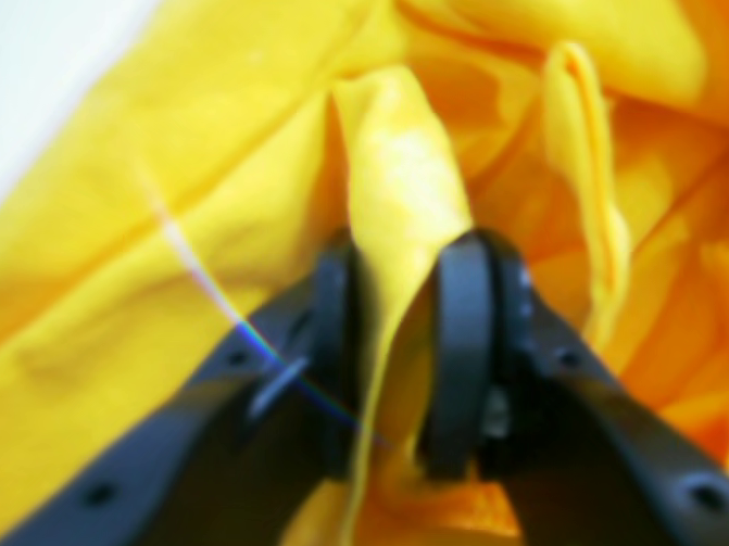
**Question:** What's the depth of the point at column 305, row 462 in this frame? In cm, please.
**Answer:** Depth: 8.9 cm.

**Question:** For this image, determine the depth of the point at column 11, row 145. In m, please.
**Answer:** Depth: 0.118 m.

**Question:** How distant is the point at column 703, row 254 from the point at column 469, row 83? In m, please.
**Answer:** Best guess: 0.069 m.

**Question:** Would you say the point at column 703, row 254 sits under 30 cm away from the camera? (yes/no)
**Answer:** Yes

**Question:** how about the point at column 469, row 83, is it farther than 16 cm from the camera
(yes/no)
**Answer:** No

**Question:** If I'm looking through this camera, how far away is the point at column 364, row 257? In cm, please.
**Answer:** Roughly 9.4 cm.

